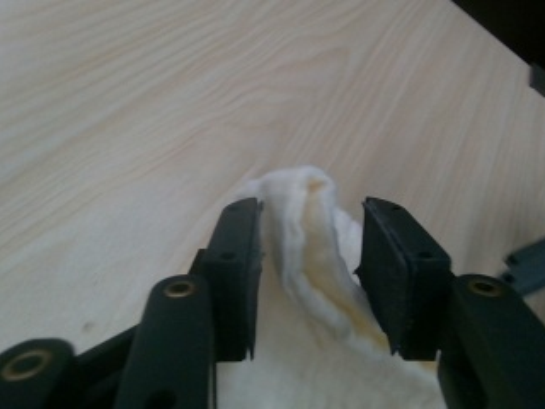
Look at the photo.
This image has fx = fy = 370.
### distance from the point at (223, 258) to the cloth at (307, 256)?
2.6 inches

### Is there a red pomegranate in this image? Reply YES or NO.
NO

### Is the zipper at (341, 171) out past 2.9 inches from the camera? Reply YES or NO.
No zipper in view, so I can't say.

